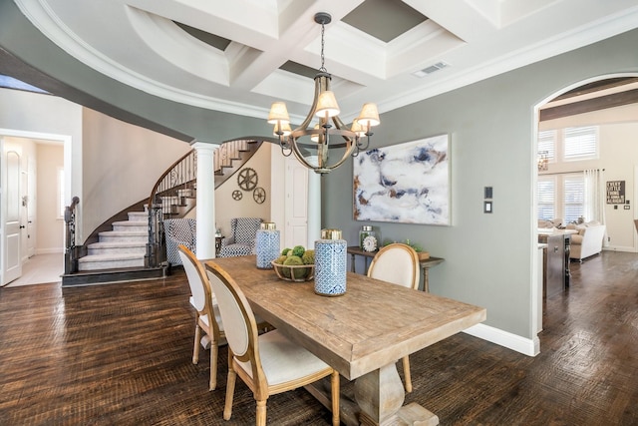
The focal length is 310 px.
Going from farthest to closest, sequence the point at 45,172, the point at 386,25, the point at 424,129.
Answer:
the point at 45,172 > the point at 424,129 > the point at 386,25

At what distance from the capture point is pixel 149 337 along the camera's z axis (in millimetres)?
2967

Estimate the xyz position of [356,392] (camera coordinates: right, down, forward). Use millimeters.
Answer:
(192, 924, 1597)

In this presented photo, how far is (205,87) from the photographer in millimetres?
3293

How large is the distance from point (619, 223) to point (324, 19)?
10473 millimetres

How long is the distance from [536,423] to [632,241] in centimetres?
959

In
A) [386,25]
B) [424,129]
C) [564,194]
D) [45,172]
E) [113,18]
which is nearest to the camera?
[113,18]

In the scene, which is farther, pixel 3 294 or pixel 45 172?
pixel 45 172

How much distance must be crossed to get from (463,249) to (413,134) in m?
1.38

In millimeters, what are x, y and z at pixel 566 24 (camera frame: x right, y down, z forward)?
(1761, -1340, 2205)

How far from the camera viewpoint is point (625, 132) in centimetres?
834

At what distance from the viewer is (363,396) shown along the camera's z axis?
1561 mm

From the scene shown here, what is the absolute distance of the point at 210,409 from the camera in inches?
75.7

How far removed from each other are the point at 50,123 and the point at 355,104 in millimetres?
5115

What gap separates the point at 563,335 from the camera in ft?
9.87

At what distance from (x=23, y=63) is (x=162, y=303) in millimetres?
2850

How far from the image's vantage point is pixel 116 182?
22.3 feet

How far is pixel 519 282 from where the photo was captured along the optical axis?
270 cm

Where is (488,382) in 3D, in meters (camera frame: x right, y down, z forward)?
(1.21, 1.21, 2.21)

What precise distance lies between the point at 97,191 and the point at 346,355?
7.05 metres

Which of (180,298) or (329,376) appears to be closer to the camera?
(329,376)

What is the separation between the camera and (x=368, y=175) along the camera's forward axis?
158 inches
